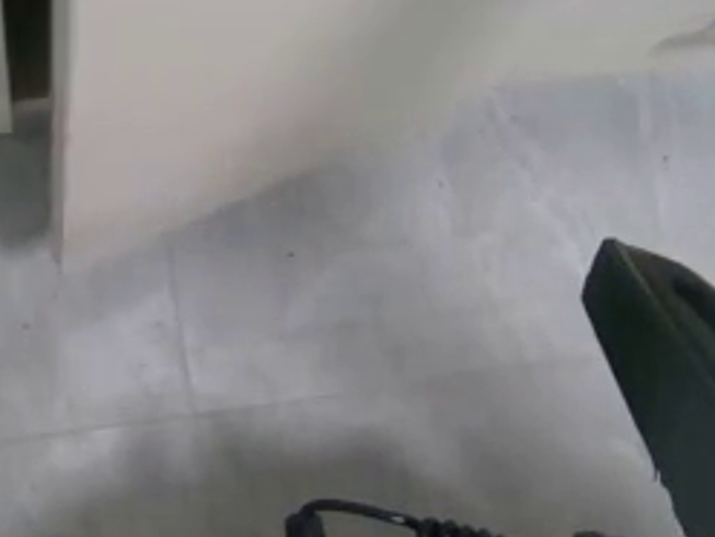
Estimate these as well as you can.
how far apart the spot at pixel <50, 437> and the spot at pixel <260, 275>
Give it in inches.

8.9 in or so.

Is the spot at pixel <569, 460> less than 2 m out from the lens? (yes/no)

yes

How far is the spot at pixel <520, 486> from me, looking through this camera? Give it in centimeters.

83.0 cm from the camera.

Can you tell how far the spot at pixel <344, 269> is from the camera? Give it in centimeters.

The depth is 84.0 cm.

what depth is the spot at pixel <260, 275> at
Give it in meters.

About 0.814 m.

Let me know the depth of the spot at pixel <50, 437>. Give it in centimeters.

71.6 cm.

